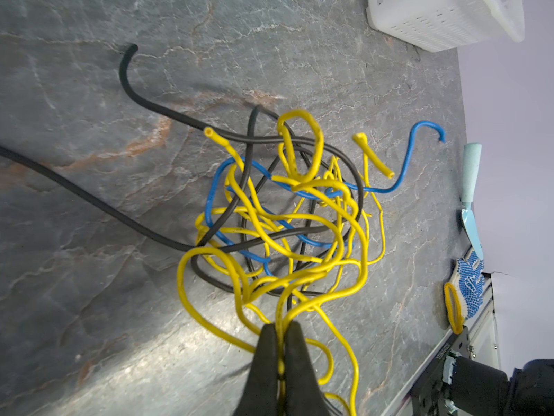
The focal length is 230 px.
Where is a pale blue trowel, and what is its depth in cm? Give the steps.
Pixel: (473, 148)
Edges: (470, 143), (472, 247)
Span in pixels = sqrt((472 - 470)^2 + (247 - 143)^2) = 104 px
Physical span: about 17.7 cm
Distance = focal length * physical span / span in pixels = 230 * 17.7 / 104 = 39.1 cm
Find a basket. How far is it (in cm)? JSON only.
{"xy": [438, 25], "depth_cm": 26.7}
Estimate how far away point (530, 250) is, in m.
0.491
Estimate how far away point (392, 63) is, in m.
0.307
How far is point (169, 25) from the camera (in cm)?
13.9
